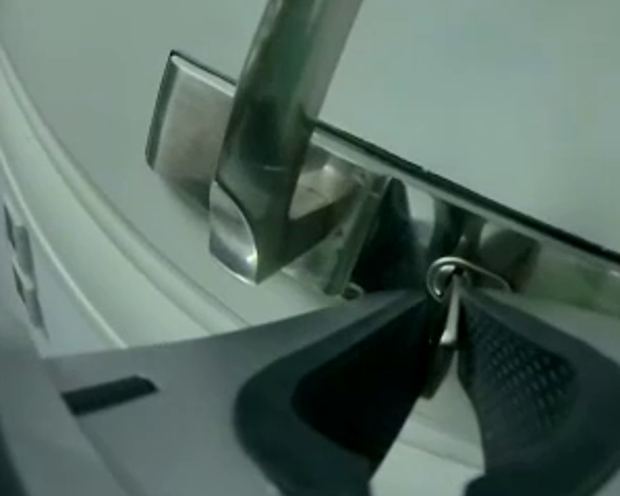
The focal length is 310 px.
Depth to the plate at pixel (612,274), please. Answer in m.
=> 0.089m.
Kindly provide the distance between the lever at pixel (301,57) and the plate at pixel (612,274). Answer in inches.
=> 5.3in.
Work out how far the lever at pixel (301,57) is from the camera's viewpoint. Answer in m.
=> 0.066m.
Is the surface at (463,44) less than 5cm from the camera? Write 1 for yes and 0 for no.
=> 0
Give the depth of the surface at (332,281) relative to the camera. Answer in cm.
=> 14.7cm.
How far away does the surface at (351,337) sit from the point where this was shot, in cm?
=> 8.6cm.
